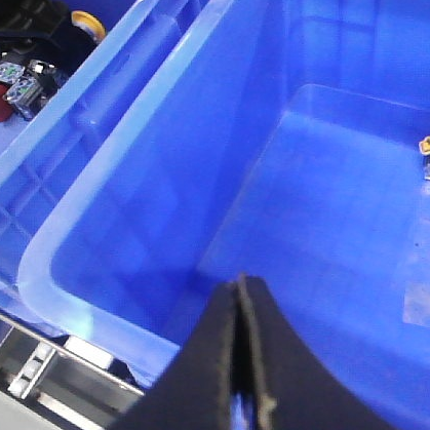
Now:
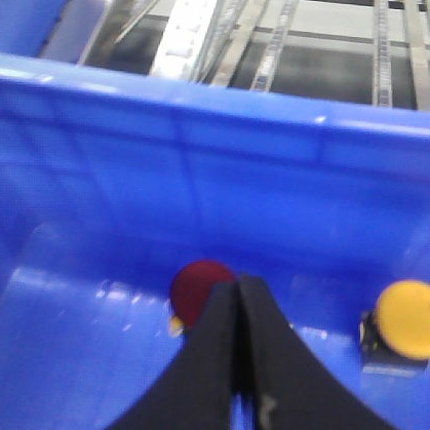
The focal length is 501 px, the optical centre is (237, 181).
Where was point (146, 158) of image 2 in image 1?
out of view
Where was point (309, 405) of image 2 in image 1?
on the gripper
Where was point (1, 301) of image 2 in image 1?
[276, 130]
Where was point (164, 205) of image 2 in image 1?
[425, 60]
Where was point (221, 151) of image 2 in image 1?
out of view
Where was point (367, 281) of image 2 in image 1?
out of view
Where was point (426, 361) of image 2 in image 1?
out of view
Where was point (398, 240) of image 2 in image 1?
out of view
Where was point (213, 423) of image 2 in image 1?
on the gripper
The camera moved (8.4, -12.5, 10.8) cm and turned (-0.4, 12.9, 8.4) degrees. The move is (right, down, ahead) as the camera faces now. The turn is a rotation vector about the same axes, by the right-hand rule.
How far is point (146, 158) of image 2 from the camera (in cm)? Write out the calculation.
Same point in image 1: out of view, so can't triangulate
Depth by eye ≈ 26.4 cm
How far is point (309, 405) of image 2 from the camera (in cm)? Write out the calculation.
Same point in image 1: it moves with the camera, so can't triangulate
Depth by eye ≈ 6.8 cm
